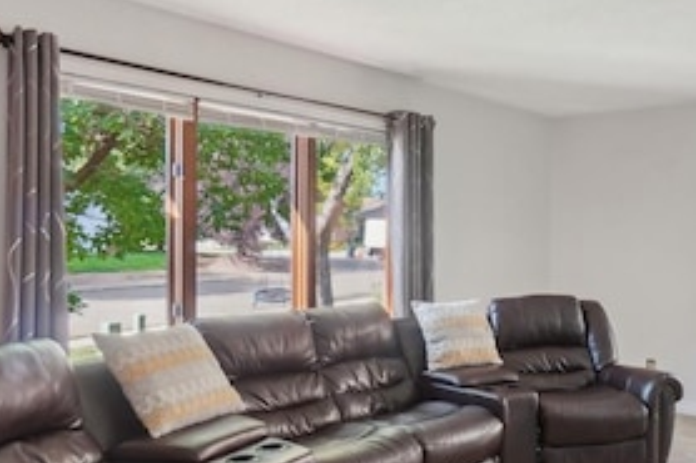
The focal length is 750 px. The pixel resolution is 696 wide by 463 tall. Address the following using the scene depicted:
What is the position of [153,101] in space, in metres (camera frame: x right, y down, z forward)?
(-0.90, -0.64, 4.03)

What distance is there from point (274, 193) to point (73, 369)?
174cm

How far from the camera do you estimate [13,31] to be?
139 inches

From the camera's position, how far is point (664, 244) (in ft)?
18.3

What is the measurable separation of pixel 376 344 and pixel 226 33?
187 cm

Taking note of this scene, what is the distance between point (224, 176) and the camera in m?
4.44

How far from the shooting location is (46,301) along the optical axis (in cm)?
348

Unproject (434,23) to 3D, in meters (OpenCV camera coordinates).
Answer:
(0.46, -1.06, 3.84)

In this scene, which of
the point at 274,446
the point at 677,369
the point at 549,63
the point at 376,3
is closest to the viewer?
the point at 274,446

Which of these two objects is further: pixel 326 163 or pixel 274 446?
pixel 326 163

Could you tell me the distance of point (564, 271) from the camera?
6255mm

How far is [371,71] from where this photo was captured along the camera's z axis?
503 centimetres

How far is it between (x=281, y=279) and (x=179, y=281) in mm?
727

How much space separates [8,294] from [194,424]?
96cm

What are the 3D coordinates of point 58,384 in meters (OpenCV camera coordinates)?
(-0.97, 0.54, 2.94)

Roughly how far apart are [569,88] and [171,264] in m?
2.88

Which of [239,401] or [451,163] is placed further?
[451,163]

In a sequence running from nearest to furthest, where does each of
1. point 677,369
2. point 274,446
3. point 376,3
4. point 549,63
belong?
point 274,446 → point 376,3 → point 549,63 → point 677,369

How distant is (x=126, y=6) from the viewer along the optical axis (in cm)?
392

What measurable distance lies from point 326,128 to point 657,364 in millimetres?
3178

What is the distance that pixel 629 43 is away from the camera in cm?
389

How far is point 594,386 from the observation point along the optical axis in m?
4.23
